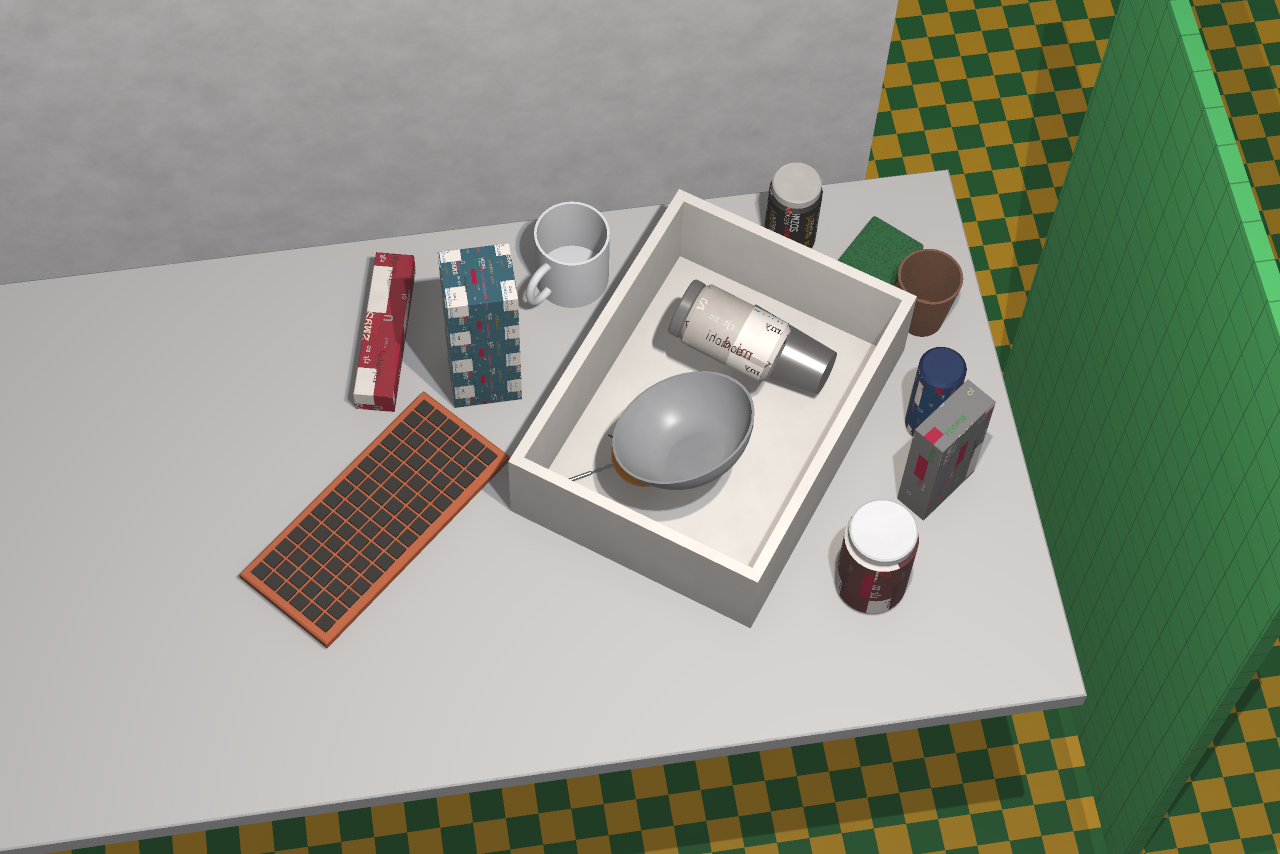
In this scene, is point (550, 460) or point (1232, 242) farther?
point (550, 460)

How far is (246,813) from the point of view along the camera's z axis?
2555mm

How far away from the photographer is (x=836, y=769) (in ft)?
10.824

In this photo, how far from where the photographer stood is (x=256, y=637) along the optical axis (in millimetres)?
2649

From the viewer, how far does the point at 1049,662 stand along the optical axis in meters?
2.657

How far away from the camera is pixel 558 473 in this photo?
2.749 meters

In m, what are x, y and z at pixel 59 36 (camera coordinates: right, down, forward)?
(-0.703, -0.473, 2.955)

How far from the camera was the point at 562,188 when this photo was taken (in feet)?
11.217

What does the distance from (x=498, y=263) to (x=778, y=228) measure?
0.387 meters

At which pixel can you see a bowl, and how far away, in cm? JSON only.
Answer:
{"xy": [684, 430], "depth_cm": 269.1}

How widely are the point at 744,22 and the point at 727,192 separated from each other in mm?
393

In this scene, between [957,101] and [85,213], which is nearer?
[85,213]

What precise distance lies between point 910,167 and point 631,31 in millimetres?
777

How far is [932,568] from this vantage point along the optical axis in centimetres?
270.7

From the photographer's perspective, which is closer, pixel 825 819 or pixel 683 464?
pixel 683 464

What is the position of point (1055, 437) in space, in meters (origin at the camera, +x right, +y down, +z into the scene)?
(0.552, 0.014, 3.245)

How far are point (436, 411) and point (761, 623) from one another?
17.41 inches

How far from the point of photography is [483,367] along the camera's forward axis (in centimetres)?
271.7
